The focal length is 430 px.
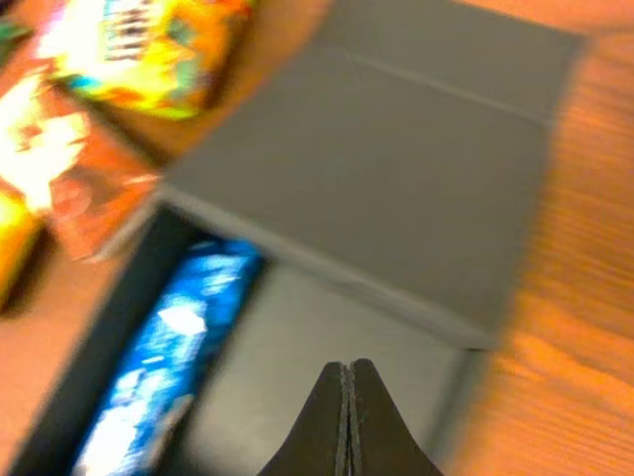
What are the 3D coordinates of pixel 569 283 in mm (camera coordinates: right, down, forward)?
(164, 30, 267)

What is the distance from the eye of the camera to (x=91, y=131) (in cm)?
32.2

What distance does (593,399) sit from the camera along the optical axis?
250 mm

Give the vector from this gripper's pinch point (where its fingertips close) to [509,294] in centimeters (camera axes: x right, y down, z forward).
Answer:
(9.0, -0.7, 11.1)

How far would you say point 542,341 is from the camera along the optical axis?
0.262m

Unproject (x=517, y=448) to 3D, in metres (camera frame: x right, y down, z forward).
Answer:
(0.121, 0.128, 0.252)

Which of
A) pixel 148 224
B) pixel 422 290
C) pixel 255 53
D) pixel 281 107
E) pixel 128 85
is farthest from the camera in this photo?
pixel 255 53

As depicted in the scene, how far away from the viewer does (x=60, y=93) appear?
1.093 ft

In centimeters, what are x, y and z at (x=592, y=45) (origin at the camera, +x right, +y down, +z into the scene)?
(20.3, -14.2, 30.0)

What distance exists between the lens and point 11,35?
0.384 meters

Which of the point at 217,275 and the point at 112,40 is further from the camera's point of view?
the point at 112,40

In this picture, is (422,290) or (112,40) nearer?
(422,290)

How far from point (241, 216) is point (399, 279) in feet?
0.293

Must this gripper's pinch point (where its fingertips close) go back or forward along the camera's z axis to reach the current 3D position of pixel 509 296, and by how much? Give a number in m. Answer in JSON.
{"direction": "forward", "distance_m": 0.111}

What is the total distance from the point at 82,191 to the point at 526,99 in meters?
0.323

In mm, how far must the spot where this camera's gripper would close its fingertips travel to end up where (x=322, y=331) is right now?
193

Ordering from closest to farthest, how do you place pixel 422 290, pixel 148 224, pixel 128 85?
pixel 422 290, pixel 148 224, pixel 128 85

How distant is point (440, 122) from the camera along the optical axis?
0.935 ft

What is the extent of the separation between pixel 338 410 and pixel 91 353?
0.722 ft

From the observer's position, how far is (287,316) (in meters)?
0.292

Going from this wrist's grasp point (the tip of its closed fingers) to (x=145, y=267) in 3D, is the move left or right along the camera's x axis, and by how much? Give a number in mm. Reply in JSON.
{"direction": "left", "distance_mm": 105}

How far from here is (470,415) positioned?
0.260m

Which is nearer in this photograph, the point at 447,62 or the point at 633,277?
the point at 633,277

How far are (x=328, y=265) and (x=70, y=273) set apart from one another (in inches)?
8.74

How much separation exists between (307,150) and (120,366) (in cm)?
17.3

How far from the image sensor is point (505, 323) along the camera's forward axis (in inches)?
7.75

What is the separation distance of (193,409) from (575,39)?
378 millimetres
